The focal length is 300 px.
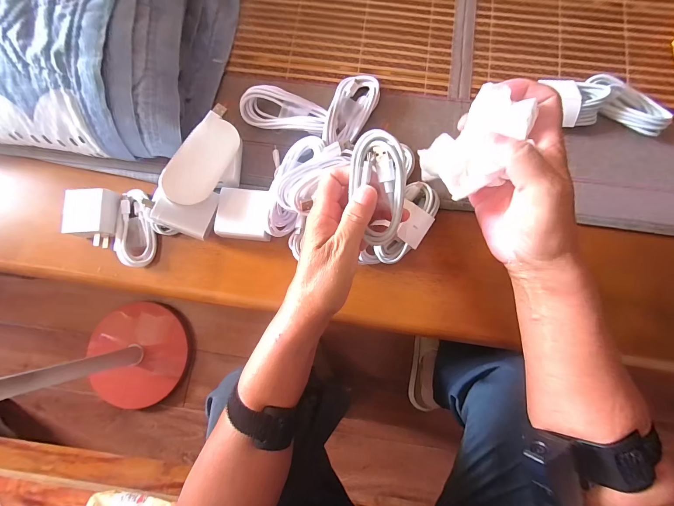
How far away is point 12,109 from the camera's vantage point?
323 millimetres

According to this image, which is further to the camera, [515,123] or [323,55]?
[323,55]

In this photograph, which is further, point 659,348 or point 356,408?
point 356,408

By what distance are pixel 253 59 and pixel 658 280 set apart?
1.833 ft

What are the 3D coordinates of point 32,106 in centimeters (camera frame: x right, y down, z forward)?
(-33.1, -15.9, 32.1)

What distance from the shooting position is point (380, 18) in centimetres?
40.8

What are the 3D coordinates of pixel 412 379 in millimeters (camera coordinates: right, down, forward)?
(192, 319, 748)

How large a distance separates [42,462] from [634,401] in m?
0.889

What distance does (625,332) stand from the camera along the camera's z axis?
340 mm

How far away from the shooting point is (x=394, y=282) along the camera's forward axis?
34.2 cm

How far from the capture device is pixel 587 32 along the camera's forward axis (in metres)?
0.396

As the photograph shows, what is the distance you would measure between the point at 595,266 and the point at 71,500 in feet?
2.803

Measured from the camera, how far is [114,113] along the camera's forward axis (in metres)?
0.320

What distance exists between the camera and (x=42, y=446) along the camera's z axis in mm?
580

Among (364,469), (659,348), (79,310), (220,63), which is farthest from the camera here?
(79,310)

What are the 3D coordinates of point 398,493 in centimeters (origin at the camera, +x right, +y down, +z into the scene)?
(15.1, 58.9, 72.7)

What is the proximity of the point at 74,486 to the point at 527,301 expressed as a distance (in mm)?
732

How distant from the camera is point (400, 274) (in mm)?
344

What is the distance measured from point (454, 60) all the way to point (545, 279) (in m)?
0.322

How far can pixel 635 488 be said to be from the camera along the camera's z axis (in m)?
0.214

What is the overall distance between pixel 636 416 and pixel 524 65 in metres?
0.403

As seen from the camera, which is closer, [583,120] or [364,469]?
[583,120]

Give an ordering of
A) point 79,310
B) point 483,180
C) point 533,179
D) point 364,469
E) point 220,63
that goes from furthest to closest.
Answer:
point 79,310, point 364,469, point 220,63, point 483,180, point 533,179
